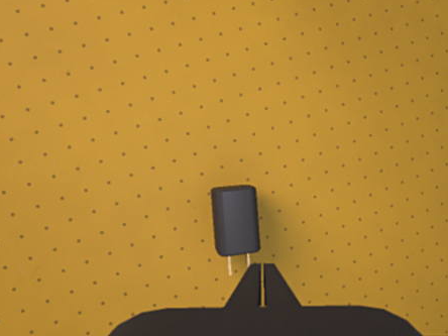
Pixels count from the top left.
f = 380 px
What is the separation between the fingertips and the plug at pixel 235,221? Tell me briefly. The gap from the gripper tips to the plug at pixel 235,221 is around 8.1 cm.
